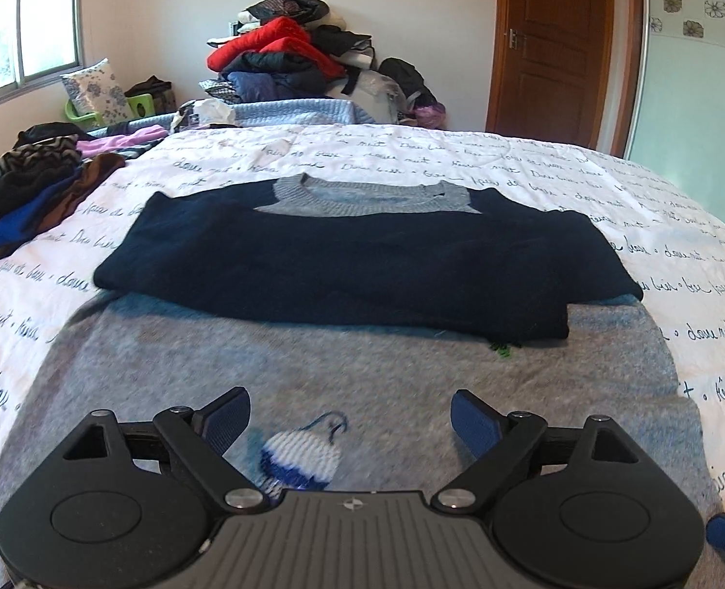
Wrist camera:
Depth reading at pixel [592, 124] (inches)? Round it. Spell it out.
eighty-one inches
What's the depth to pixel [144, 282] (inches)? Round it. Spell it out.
eight inches
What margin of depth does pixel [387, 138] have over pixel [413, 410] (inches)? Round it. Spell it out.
fifteen inches
